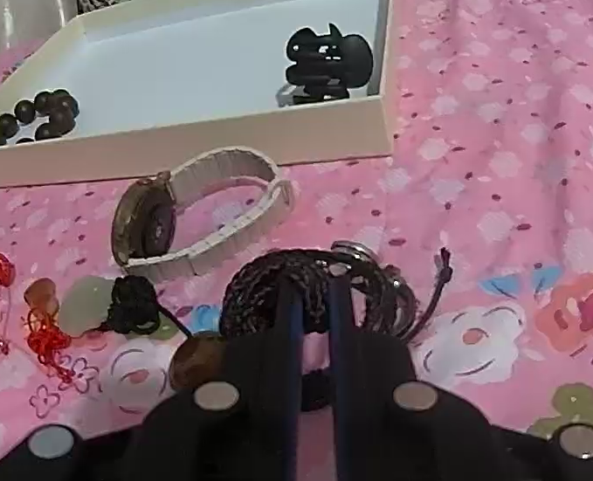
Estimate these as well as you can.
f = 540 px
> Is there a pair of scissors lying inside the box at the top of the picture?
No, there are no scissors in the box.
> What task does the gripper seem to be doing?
It seems to be picking up a dark braided cord from the cloth, perhaps to put it in the box.
> Where along the depth axis is the pale smooth stone pendant seen at column 88, row 304, counting from the camera?
Approximately 22.7 centimeters
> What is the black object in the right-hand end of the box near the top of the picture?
It looks like a black claw-style hair clip.
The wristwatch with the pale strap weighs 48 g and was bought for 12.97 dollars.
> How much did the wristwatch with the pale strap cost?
It cost 12.97 dollars.
